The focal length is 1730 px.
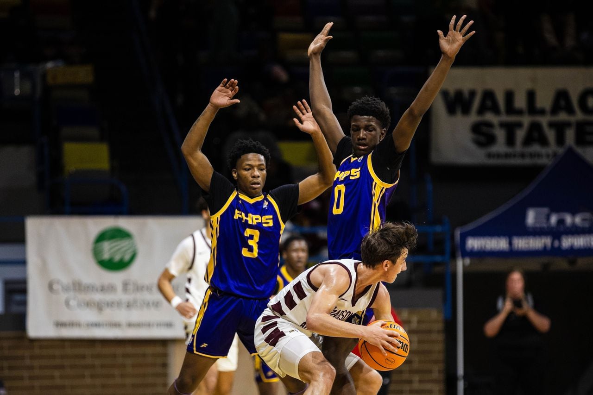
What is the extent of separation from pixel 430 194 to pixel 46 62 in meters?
7.93

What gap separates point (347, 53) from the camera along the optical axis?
96.3 ft

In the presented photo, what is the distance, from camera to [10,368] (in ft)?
64.6

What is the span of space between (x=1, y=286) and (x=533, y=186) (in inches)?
256

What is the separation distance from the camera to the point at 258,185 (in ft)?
40.6

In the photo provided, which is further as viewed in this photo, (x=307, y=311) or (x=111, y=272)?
(x=111, y=272)

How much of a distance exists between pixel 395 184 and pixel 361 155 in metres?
0.30

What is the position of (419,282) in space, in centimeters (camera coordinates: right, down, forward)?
(153, 105, 2139)

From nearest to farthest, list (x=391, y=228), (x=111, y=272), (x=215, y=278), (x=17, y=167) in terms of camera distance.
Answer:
(x=391, y=228) → (x=215, y=278) → (x=111, y=272) → (x=17, y=167)

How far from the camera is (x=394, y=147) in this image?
36.7 feet

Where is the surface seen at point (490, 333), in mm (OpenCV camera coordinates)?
(2171, 1525, 19332)

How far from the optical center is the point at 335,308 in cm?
1064

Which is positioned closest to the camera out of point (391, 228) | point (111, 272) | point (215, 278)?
point (391, 228)

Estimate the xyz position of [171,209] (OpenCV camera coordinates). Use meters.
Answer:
(-1.78, 0.16, 24.51)

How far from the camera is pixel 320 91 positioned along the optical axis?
1264cm

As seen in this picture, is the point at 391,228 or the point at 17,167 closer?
the point at 391,228

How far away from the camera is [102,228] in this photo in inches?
775

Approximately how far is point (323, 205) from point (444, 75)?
1078cm

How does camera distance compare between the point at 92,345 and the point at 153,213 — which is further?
the point at 153,213

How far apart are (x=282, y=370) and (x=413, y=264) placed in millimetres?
10954

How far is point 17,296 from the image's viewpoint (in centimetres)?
2087

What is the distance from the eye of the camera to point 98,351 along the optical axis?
65.0 ft

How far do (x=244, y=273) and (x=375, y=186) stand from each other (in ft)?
4.37
